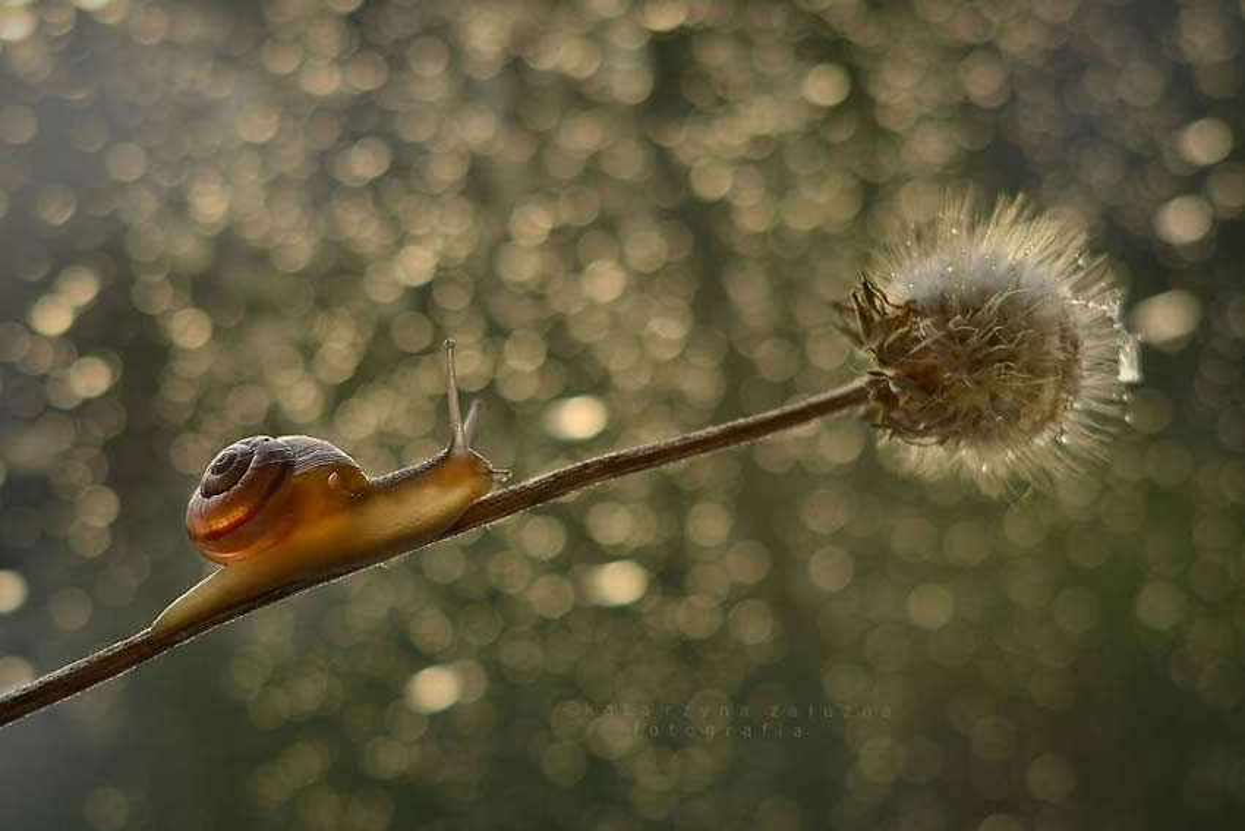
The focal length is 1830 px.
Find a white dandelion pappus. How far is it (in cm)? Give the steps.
Position in the image: (993, 348)
Edge pixels: (911, 233), (1081, 468)
Apparent span = √((1081 − 911)² + (468 − 233)²) = 290 px
True span ≈ 2.5 cm
Distance from the camera = focal length × true span ÷ apparent span = 1830 × 2.5 ÷ 290 = 15.8 cm
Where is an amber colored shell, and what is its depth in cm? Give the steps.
Position in the image: (258, 493)
Edge pixels: (191, 537), (331, 444)
Apparent span = √((331 − 191)² + (537 − 444)²) = 168 px
True span ≈ 1.4 cm
Distance from the camera = focal length × true span ÷ apparent span = 1830 × 1.4 ÷ 168 = 15.2 cm
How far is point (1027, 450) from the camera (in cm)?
15.5
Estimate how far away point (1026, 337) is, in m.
0.15
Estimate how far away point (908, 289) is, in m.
0.16
